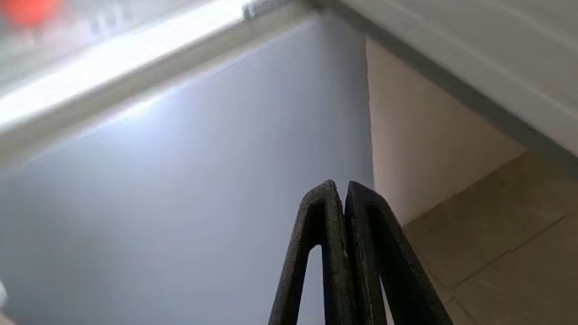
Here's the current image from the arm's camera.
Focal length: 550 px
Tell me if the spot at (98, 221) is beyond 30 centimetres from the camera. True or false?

true

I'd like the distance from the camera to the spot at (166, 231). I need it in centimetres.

Roughly 80.4 centimetres.

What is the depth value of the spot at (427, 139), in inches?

Somewhere near 46.3 inches.

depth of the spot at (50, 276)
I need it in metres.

Somewhere near 0.738 metres.

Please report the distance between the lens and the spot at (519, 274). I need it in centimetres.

125.5 centimetres or so.

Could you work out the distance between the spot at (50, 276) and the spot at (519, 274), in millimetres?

Just about 1019 millimetres.

